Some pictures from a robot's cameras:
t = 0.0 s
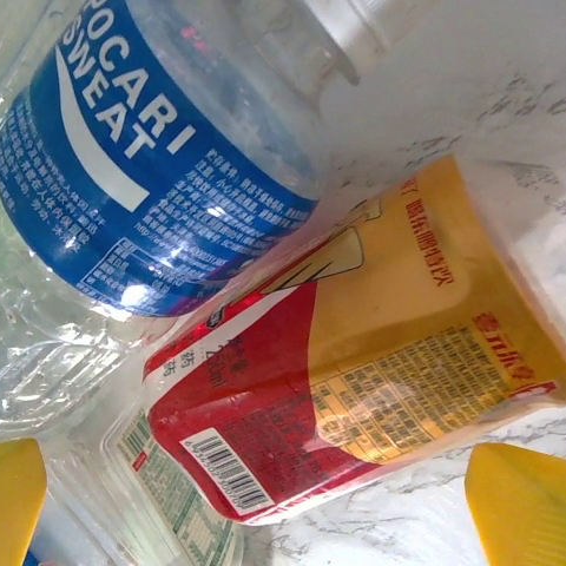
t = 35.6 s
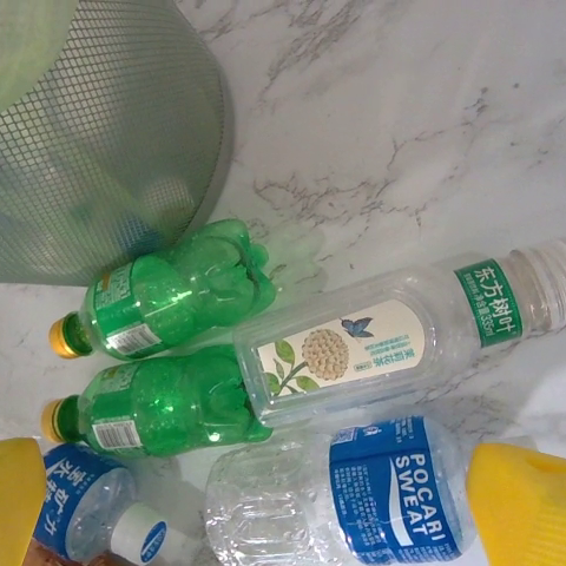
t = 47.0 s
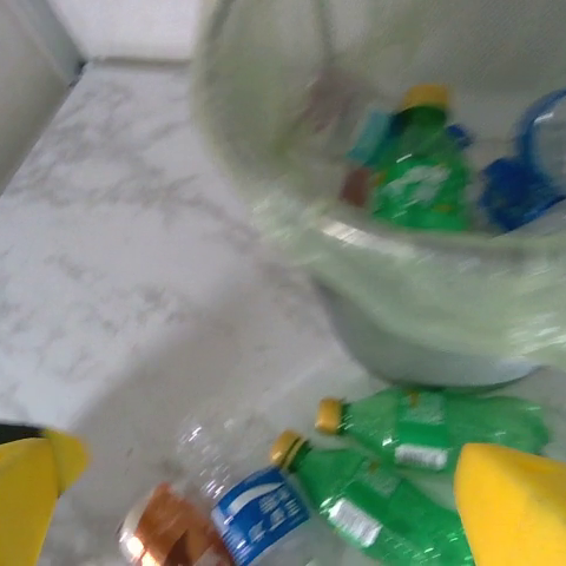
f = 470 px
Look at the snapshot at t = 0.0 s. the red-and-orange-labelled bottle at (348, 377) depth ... 0.09 m.
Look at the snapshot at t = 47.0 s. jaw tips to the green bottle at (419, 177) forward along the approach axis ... 0.20 m.
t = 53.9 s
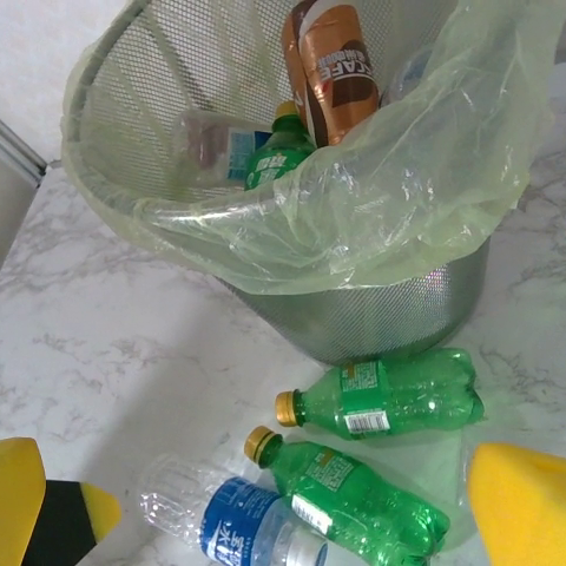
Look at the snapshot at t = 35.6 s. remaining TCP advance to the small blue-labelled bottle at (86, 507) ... 0.13 m.
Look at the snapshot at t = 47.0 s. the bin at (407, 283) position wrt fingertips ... 0.05 m right, 0.01 m up, 0.08 m forward.
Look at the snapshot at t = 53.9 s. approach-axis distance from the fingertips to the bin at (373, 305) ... 0.20 m.
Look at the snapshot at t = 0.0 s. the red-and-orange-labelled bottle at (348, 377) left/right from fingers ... 0.02 m right.
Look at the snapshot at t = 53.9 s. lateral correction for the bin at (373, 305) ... Right.
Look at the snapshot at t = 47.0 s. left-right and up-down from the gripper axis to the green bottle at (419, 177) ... 0.09 m right, 0.02 m up.
